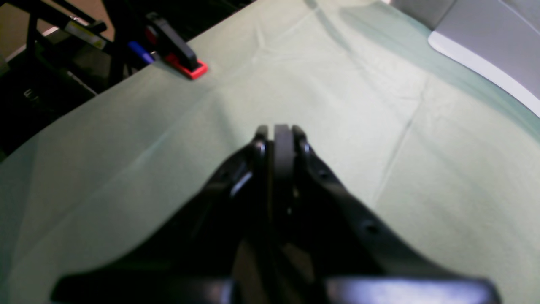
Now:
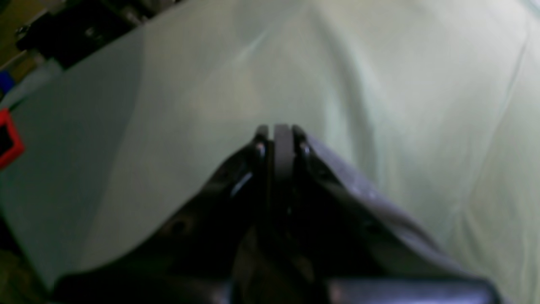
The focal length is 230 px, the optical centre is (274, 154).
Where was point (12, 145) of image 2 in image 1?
out of view
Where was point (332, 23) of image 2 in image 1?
[232, 122]
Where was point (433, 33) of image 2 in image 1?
[323, 125]
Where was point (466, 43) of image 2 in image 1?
[350, 133]
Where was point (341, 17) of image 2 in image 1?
[241, 115]
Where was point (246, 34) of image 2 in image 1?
[147, 139]
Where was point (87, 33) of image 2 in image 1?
[22, 94]
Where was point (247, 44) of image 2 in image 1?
[147, 149]
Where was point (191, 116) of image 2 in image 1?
[77, 236]
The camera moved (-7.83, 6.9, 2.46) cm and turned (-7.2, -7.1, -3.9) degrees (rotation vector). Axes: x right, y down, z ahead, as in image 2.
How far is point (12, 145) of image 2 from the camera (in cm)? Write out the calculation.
Same point in image 1: out of view, so can't triangulate
Estimated depth ≈ 17.9 cm
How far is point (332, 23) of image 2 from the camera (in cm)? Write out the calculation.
Same point in image 1: (232, 122)
Lens distortion: small
Without the rotation = (232, 122) rotated by (7.2, 7.1, 3.9) degrees = (264, 91)
Disparity in x = 264 - 332 = -68 px
Pixels from centre = 264 - 274 = -10 px
Depth = (focal length * move right - pixels from centre * move ahead) / disparity = (230 * (-7.83) - (-10) * 2.46) / (-68) = (-1800.9 - (-24.6)) / (-68) = -1776.3 / (-68) = 26.1 cm
